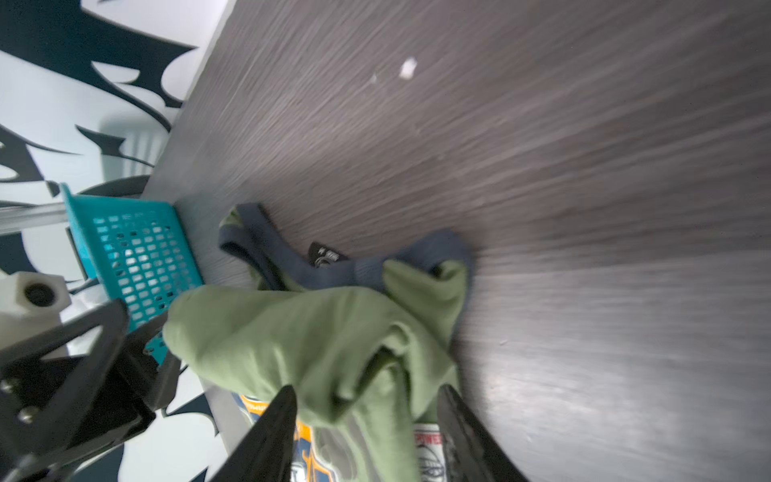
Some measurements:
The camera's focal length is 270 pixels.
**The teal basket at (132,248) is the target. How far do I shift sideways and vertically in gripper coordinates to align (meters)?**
To center the teal basket at (132,248) on the tool axis, the gripper moves 0.299 m left and 0.073 m down.

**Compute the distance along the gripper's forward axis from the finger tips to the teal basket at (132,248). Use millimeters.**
Depth-wise, along the approach, the teal basket at (132,248) lies in front of the fingers by 245 mm.

